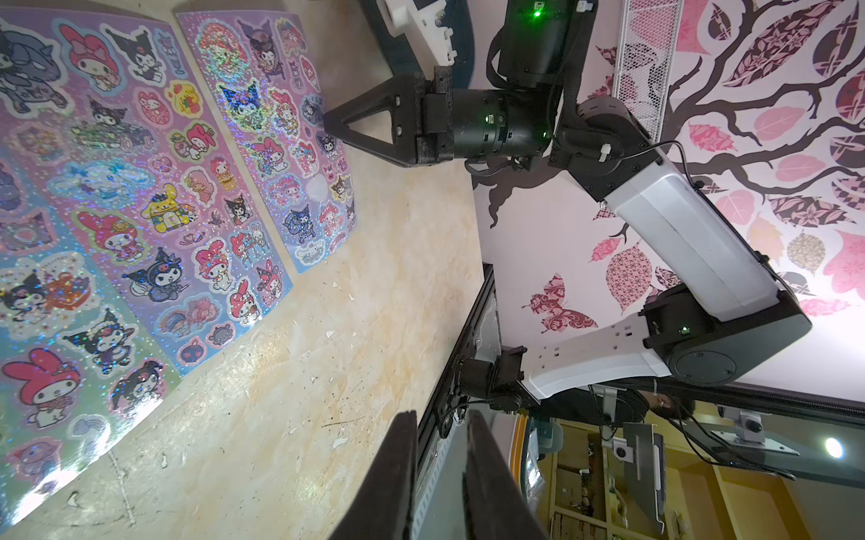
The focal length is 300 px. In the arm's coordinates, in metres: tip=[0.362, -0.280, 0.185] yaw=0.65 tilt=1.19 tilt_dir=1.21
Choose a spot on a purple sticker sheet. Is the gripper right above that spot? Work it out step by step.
Purple sticker sheet: pixel (250, 51)
Going straight down, the gripper lands at: (162, 364)
Gap right in the picture ≈ 0.038 m
Gap up in the picture ≈ 0.189 m
Picture right, in the arm's axes = (cos(yaw), sin(yaw)) = (cos(0.65), sin(0.65)) = (0.796, 0.605)
Picture up, in the arm's axes = (-sin(yaw), cos(yaw)) = (-0.605, 0.796)
Move = gap right × picture right + gap up × picture up = 0.038 × (0.796, 0.605) + 0.189 × (-0.605, 0.796) = (-0.084, 0.173) m
New position = tip + move = (0.362, -0.280) + (-0.084, 0.173) = (0.278, -0.107) m
Distance to move = √((-0.084)² + 0.173²) = 0.192 m
Lined up (within 0.02 m)? 0.192 ≥ 0.02, so no
